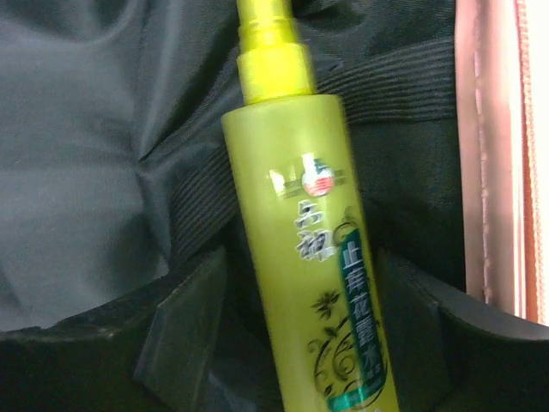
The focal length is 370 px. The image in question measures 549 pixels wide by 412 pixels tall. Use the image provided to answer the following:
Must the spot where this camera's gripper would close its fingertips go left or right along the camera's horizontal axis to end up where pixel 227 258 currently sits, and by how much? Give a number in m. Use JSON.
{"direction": "left", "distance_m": 0.028}

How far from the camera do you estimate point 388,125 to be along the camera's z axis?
12.7 centimetres

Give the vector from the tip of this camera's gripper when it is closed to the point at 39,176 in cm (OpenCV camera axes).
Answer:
(-10.0, -2.9, 0.0)

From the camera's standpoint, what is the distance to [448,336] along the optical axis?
72 mm

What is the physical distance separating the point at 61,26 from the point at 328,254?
0.410 ft

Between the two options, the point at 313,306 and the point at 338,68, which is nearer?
the point at 313,306

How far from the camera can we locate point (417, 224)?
0.423 feet

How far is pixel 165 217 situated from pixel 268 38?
7.9cm

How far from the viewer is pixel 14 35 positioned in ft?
0.450

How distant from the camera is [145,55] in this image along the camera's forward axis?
0.469 feet

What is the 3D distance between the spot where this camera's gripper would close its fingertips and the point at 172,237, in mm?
50

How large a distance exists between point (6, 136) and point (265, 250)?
10.8 cm

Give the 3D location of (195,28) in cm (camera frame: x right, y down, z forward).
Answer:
(-2.9, -6.6, 14.1)

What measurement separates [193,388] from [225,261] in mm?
47

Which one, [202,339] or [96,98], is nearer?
[202,339]

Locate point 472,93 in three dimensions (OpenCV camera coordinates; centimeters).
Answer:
(5.4, -3.0, 9.6)

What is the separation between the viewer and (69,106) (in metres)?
0.146

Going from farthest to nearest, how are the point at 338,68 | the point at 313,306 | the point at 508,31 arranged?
1. the point at 338,68
2. the point at 313,306
3. the point at 508,31

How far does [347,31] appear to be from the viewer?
135mm

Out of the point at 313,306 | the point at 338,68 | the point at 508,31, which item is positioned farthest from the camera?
the point at 338,68

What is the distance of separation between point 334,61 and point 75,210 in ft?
0.384

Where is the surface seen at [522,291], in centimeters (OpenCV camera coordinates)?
(7.0, 2.4, 9.8)

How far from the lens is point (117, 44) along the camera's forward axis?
0.143 metres

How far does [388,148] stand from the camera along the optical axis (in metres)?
0.129

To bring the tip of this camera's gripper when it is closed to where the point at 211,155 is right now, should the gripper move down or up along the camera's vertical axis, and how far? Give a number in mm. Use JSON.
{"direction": "up", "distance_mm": 37}
